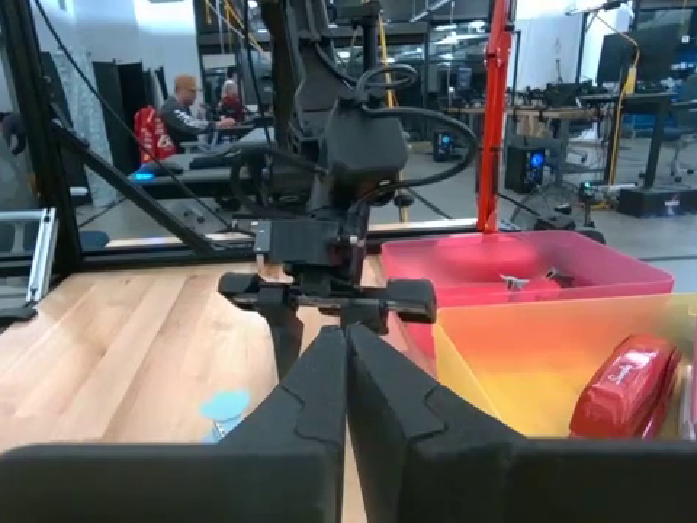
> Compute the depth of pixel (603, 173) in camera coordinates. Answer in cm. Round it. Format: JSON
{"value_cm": 421}
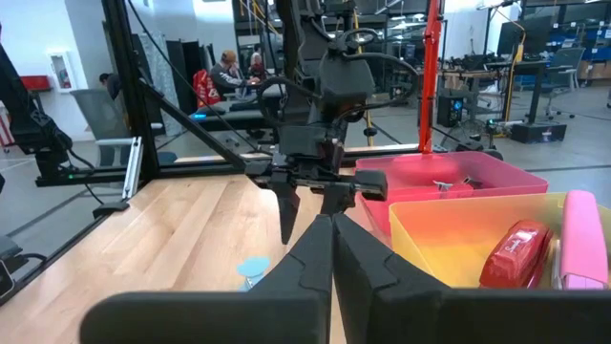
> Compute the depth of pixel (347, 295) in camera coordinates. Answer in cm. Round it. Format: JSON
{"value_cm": 8}
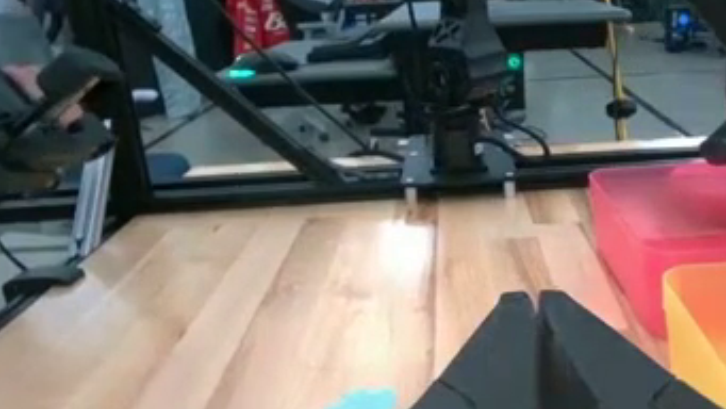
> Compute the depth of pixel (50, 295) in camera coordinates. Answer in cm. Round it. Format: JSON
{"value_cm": 62}
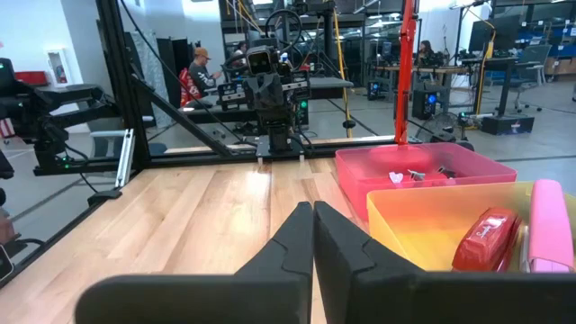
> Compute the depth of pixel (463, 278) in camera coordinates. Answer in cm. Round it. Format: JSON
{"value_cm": 4}
